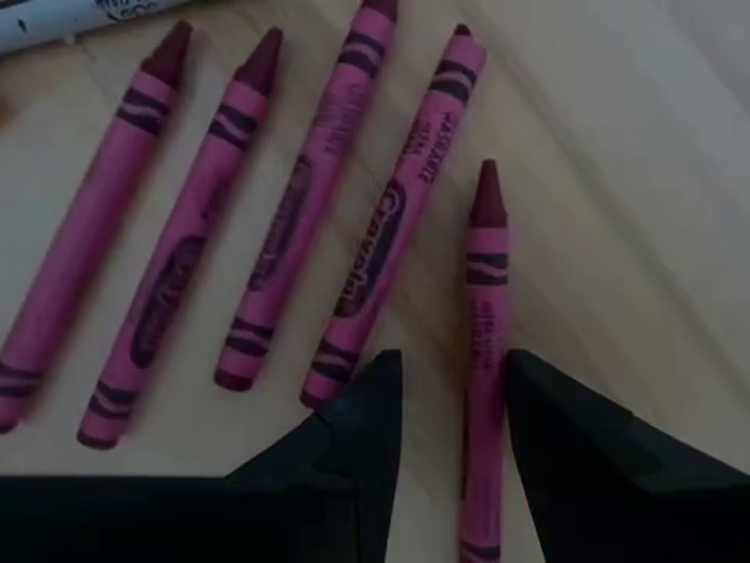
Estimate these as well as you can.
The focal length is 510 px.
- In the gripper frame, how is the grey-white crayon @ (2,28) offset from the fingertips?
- Left by 3.5 inches, up by 2.7 inches and forward by 0.5 inches
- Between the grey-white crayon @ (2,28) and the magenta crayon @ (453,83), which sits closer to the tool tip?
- The magenta crayon
